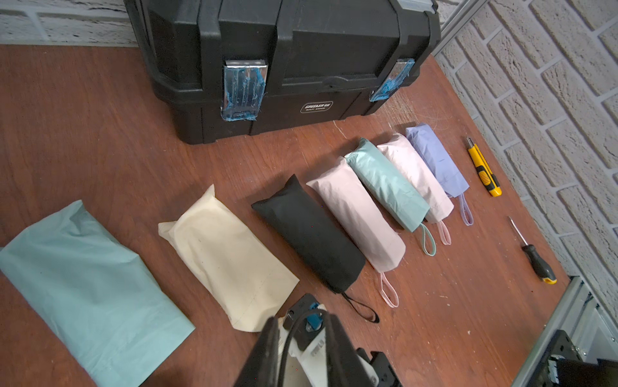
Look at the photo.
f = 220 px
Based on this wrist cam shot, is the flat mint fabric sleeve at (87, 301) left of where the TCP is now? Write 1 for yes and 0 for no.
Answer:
1
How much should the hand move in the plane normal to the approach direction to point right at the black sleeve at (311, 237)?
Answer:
It's 0.9cm right and 9.0cm down.
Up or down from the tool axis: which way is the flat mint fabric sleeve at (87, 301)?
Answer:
Shift down.
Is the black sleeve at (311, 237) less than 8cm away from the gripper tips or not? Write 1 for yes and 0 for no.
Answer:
0
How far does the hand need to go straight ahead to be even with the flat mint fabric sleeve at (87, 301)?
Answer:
Around 7.7cm to go.
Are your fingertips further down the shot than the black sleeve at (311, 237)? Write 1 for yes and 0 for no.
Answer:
1.
